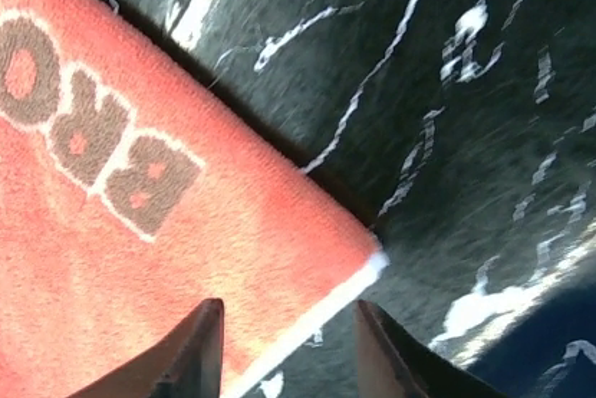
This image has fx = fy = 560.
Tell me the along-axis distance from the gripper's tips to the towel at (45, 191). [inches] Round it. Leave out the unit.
2
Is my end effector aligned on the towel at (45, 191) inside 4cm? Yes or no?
No.
